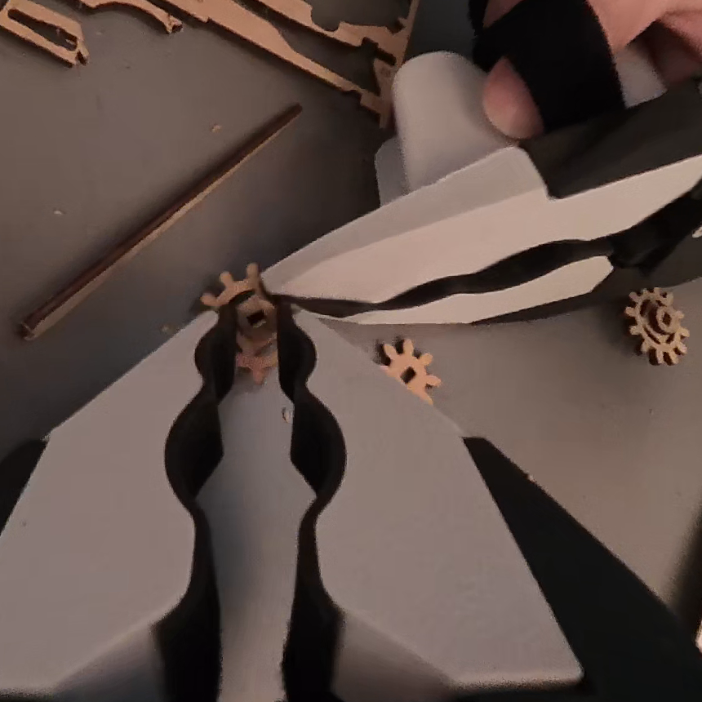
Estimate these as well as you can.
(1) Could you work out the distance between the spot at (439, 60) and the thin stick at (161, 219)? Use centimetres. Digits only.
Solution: 8.1
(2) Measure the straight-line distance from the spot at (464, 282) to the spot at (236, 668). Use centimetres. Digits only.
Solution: 10.8
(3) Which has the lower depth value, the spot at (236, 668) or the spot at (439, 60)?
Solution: spot at (236, 668)
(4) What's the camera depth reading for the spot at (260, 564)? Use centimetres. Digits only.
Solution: 15.3
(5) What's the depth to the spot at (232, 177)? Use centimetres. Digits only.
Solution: 17.8
